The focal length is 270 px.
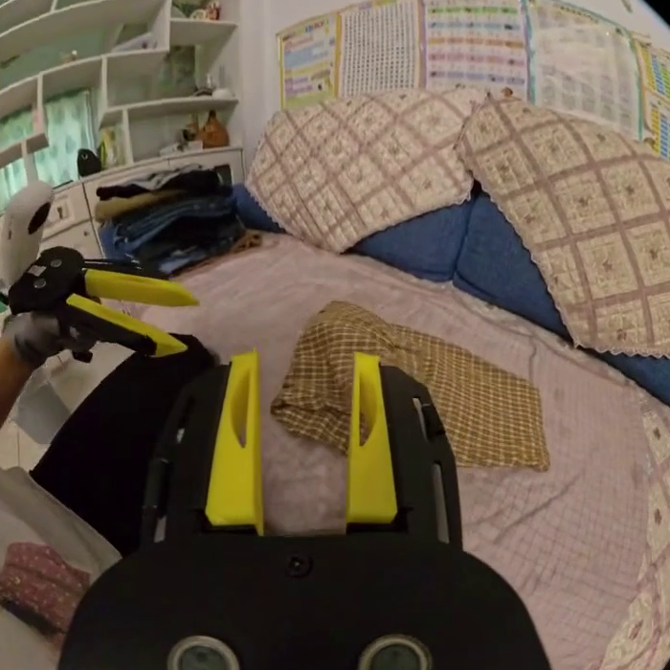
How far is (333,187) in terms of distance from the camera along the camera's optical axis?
36.68 inches

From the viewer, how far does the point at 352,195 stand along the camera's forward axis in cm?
89.3

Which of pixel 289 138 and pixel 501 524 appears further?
pixel 289 138

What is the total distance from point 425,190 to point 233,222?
0.723m

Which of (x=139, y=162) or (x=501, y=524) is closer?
(x=501, y=524)

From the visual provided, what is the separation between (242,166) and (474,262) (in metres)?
1.720

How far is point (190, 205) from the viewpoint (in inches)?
32.03

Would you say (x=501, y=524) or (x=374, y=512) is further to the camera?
(x=501, y=524)

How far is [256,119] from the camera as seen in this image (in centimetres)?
146.4

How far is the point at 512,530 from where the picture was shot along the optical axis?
263 mm

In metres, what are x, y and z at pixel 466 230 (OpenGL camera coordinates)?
(0.421, 0.338, -0.776)

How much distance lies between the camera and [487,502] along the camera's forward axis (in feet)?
0.996

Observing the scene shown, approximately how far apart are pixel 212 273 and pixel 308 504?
0.802m

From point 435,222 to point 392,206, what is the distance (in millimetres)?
149

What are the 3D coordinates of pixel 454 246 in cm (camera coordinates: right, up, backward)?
(38.1, 28.6, -79.6)

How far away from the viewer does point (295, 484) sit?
0.327m

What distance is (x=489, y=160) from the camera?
65.1cm

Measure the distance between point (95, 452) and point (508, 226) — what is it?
3.569 ft

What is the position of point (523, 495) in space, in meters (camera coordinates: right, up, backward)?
(0.289, -0.232, -0.303)

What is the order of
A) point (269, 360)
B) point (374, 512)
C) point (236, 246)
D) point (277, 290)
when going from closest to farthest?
point (374, 512) → point (269, 360) → point (277, 290) → point (236, 246)

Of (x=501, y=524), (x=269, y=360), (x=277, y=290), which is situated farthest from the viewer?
(x=277, y=290)

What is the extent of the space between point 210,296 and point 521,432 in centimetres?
81.5

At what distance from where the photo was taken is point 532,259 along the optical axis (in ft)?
1.961
